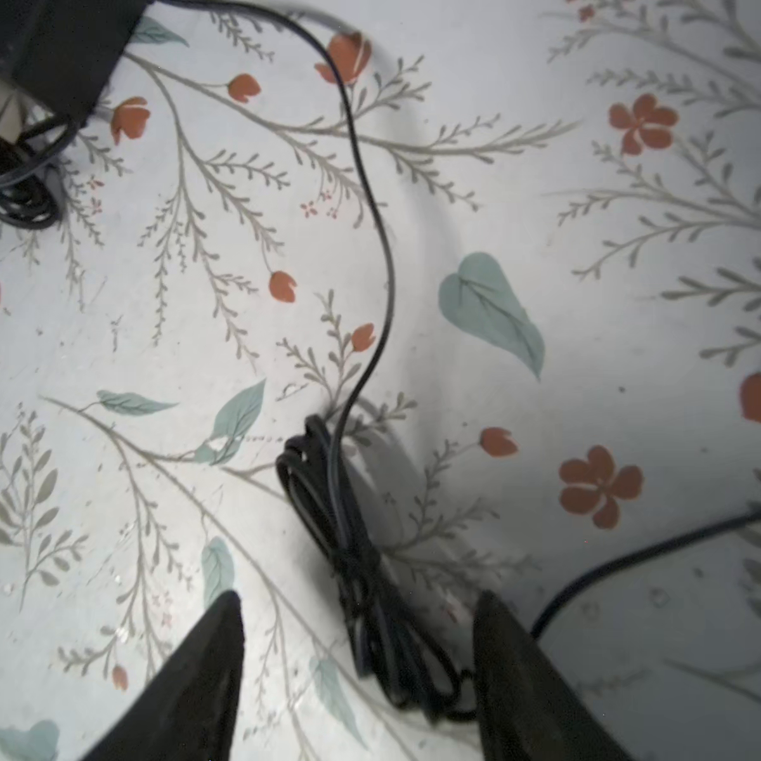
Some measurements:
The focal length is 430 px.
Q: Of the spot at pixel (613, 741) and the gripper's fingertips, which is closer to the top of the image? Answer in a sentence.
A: The gripper's fingertips are closer to the top edge than the spot at pixel (613, 741).
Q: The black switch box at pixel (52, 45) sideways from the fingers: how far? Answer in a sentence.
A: The side-to-side move that centers the gripper on the black switch box at pixel (52, 45) is 9.2 centimetres to the left.
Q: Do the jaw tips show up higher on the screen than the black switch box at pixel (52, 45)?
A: No.
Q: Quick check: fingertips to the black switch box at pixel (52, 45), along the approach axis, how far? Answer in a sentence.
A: Depth-wise, along the approach, the black switch box at pixel (52, 45) lies in front of the fingers by 9.9 centimetres.
